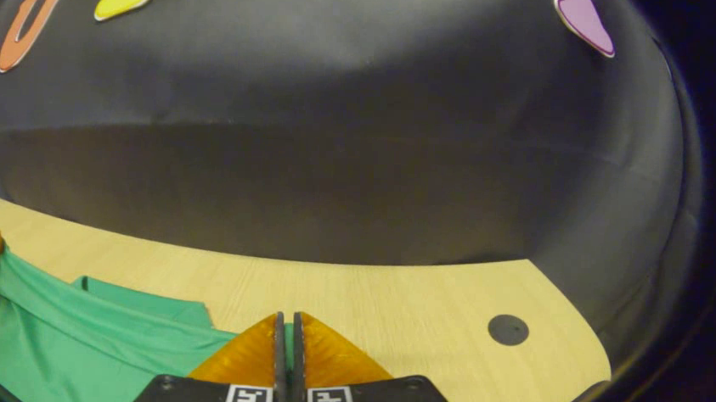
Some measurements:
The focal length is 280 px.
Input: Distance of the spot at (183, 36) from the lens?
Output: approximately 167 mm
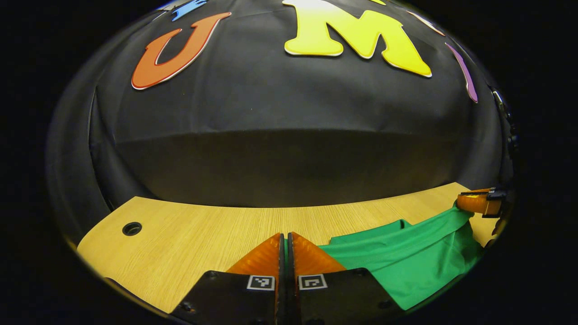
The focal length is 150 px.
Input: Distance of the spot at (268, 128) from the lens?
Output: approximately 231 mm
